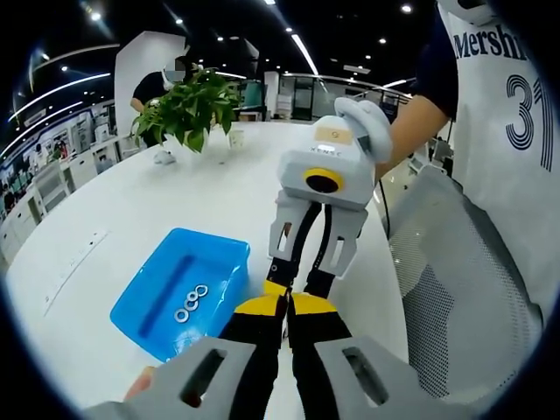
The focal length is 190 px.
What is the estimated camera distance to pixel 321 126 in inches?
4.69

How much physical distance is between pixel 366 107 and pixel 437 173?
0.271 meters

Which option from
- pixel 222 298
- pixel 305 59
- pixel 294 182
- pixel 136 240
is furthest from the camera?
pixel 305 59

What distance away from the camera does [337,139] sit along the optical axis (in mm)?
112

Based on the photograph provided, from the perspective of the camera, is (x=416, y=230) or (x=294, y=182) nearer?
(x=294, y=182)

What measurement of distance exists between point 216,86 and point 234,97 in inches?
3.21

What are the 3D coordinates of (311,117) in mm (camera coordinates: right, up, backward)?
(953, 3193, -5695)

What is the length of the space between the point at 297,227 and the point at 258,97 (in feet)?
5.907

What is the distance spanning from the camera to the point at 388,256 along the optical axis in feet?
0.912

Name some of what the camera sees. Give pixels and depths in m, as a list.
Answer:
- potted plant [188, 105]: 0.416 m
- container floor [190, 304]: 0.188 m

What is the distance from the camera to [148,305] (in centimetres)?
16.5

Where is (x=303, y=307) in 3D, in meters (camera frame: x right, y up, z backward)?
(0.011, -0.053, -0.092)

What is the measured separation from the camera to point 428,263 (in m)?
0.229

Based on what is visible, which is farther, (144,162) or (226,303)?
(144,162)

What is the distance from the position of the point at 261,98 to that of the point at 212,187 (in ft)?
5.018

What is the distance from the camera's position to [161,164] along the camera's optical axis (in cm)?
61.6

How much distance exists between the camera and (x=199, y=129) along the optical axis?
49.0 cm

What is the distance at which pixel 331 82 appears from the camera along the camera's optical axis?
195.07 inches
